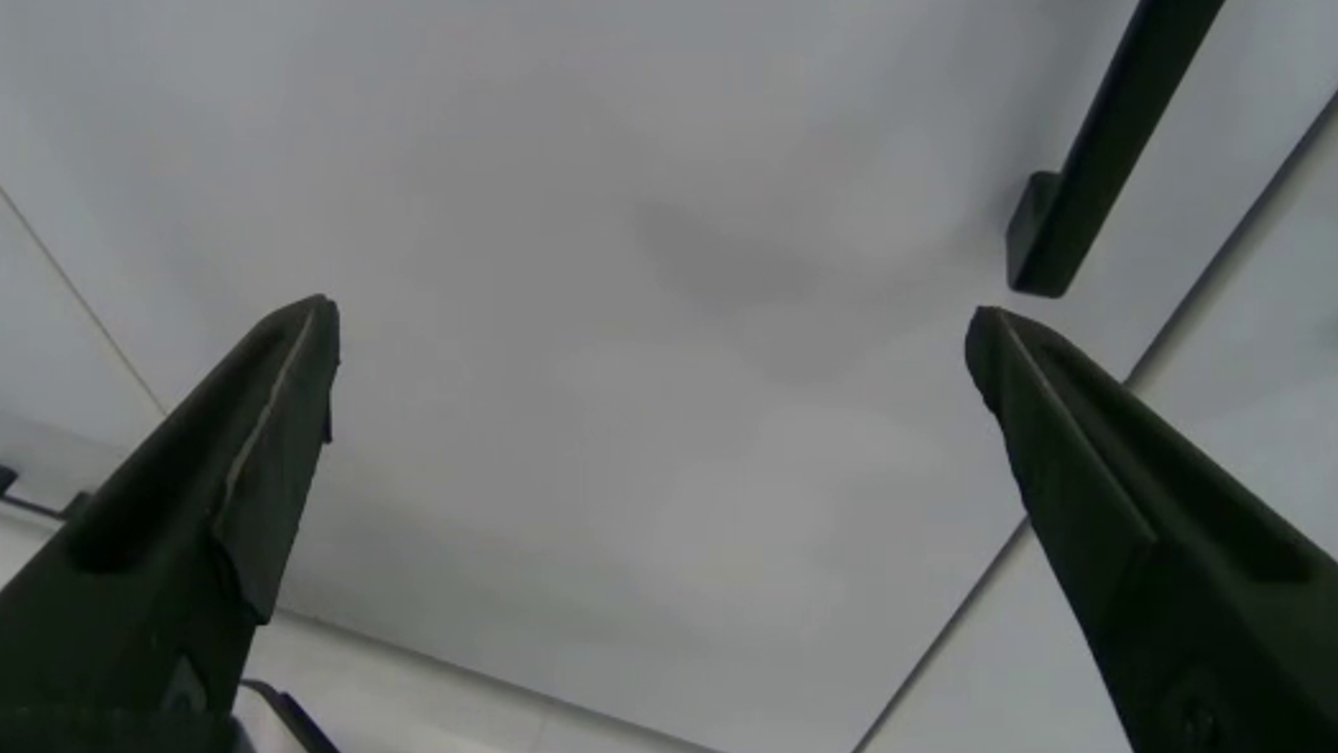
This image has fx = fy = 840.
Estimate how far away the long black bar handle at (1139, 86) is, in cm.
14.8
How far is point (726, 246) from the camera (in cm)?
24.0
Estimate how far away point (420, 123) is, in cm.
24.7
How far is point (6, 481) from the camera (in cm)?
62.9
